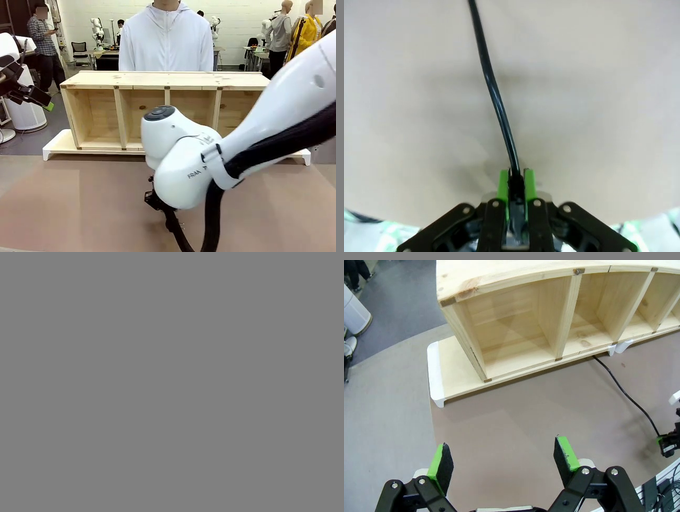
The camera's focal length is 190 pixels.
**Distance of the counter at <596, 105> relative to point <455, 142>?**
142 mm

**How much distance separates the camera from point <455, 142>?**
180 mm

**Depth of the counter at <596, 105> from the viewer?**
173 mm

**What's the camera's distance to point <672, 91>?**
169 mm

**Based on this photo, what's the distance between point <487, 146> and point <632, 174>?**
174 mm

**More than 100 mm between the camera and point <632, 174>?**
Yes

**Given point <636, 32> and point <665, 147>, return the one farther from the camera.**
Point <665, 147>

